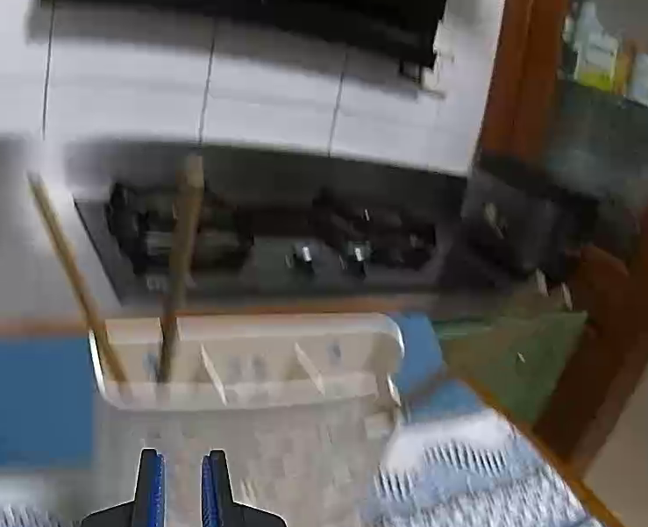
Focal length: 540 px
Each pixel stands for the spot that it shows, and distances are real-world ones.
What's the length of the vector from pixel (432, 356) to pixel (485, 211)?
69.1 centimetres

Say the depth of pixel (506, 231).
118.4 centimetres

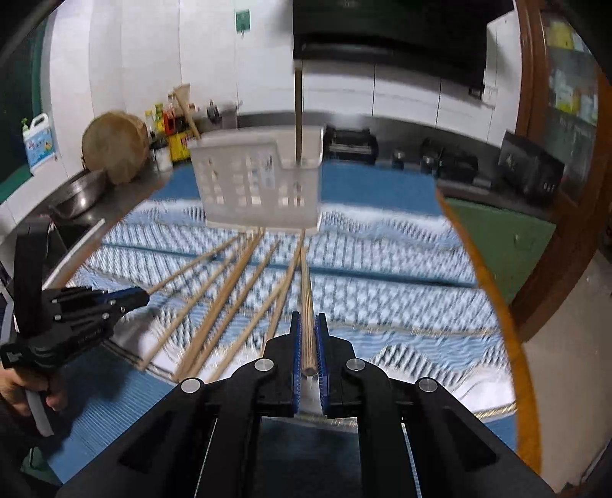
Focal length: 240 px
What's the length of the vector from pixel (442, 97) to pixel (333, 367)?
125.5 centimetres

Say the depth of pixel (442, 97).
78.0 centimetres

